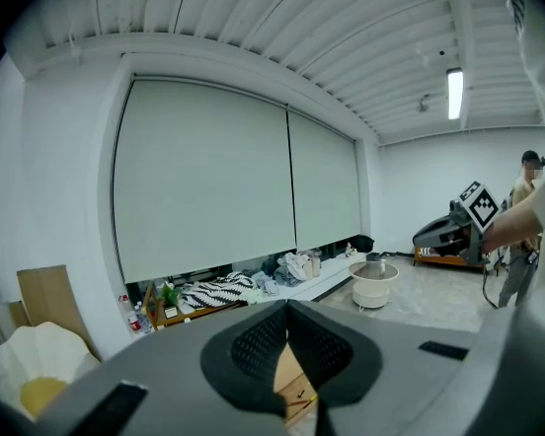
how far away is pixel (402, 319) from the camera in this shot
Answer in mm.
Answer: 1048 mm
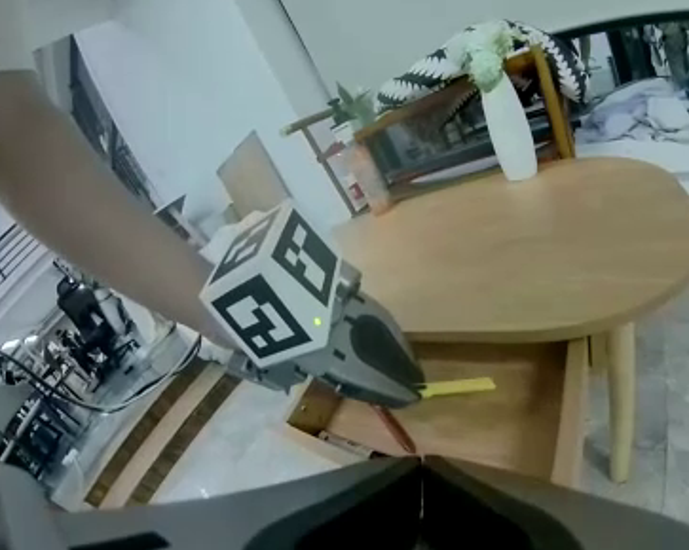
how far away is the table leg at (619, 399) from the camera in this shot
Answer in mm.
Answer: 240 mm
